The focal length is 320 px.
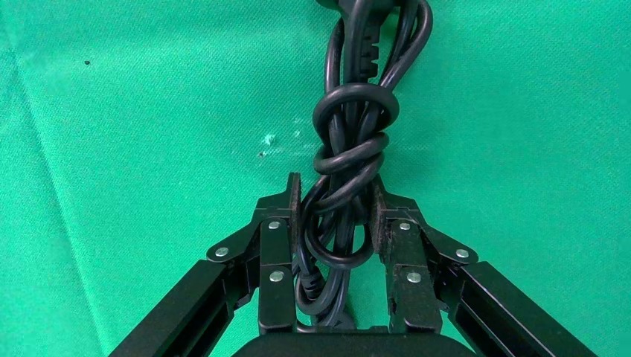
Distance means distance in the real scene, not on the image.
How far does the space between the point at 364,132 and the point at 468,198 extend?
0.082 metres

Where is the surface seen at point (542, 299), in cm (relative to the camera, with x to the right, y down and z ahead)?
(13.3, 6.9, 18.9)

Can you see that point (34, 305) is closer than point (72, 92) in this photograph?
No

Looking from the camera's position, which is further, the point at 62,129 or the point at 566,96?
the point at 62,129

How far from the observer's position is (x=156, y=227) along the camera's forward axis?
204 mm

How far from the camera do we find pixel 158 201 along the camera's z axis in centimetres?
19.9

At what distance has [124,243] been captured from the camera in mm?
210

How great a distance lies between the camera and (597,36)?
0.493 feet

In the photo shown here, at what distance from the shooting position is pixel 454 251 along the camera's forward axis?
0.365 feet

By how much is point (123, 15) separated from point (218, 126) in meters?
0.076

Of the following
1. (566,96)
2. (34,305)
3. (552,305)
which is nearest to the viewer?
(566,96)

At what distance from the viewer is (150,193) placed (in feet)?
0.649

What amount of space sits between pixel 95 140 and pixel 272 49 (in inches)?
4.75

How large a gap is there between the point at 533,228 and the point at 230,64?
0.188m

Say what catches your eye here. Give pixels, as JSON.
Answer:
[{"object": "power cord", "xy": [350, 141]}]

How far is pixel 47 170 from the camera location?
0.202 m

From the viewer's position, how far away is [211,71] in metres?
0.174

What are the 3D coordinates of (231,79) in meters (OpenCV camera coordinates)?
(-0.045, -0.055, 0.174)
